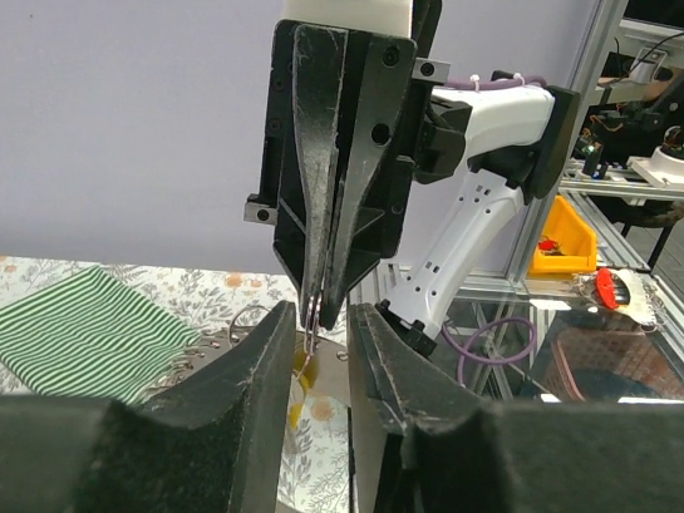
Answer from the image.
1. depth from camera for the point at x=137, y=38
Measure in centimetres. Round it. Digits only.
68
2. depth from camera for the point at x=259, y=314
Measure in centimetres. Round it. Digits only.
75
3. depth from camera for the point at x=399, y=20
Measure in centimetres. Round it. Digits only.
21
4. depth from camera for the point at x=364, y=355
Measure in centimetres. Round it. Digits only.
10
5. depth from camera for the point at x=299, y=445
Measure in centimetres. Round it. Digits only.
57
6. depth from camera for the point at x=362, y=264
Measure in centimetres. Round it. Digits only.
23
